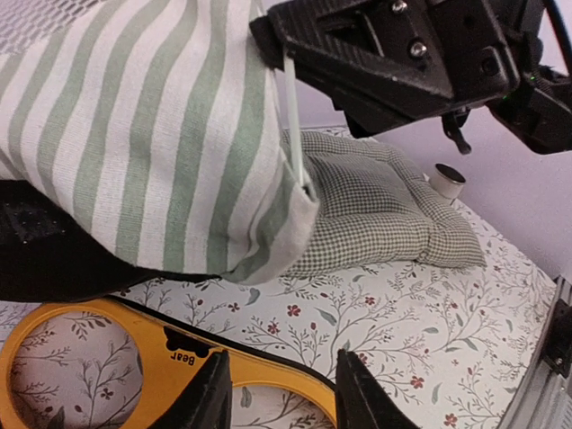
whats closer to the camera point (397,140) or point (326,261)
point (326,261)
whats closer to the camera point (268,287) or point (92,116)
point (92,116)
whats closer to the camera point (282,193) or point (530,314)
point (282,193)
How far is point (491,314) from me, looking through this camera? Measure in inches. Leave out the unit.
15.4
Give the 3D distance separating point (268,287) and point (92,116). Measure in inches. Leave out the unit.
12.1
What's the length of the vector from point (530,314) to point (397,140)? Measure in inches. Leave out the unit.
22.9
